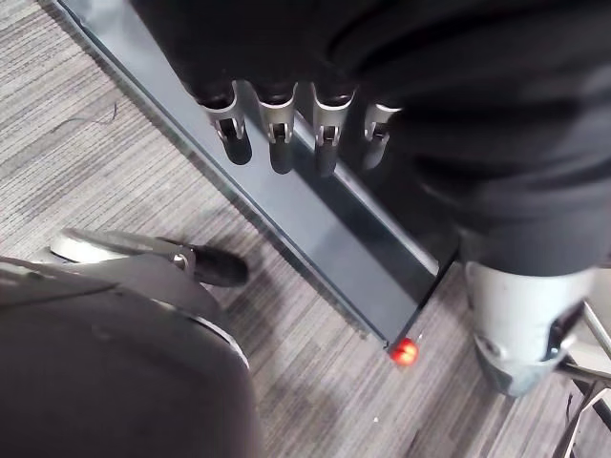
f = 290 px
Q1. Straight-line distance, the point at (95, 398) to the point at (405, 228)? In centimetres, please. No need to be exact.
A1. They're about 52 centimetres apart.

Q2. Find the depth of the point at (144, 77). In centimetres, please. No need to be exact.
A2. Close to 43 centimetres.

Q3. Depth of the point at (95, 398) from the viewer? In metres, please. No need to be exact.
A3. About 0.08 metres.

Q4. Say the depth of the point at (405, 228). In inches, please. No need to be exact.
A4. Roughly 22 inches from the viewpoint.

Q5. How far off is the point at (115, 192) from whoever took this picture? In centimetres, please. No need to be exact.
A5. It's roughly 52 centimetres from the lens.

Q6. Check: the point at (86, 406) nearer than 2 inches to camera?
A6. No

